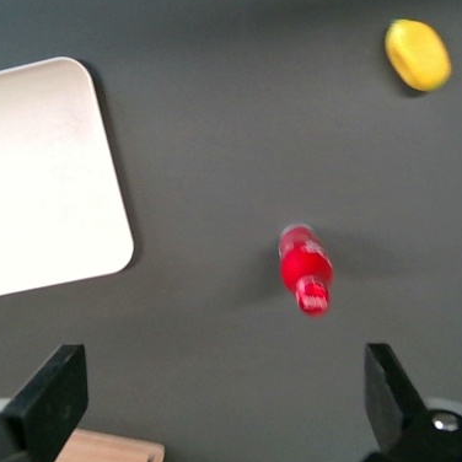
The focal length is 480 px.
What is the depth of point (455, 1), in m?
0.542
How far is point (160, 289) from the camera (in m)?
0.591
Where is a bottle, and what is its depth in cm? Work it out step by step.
Location: (306, 268)
Edge pixels: (283, 281), (327, 259)
Apparent size = √((327 - 283)² + (281 - 259)²) = 49 px
Physical size ≈ 4.7 cm
Distance = focal length · physical size / apparent size = 480 · 4.7 / 49 = 46.0 cm
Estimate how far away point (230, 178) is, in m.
0.572
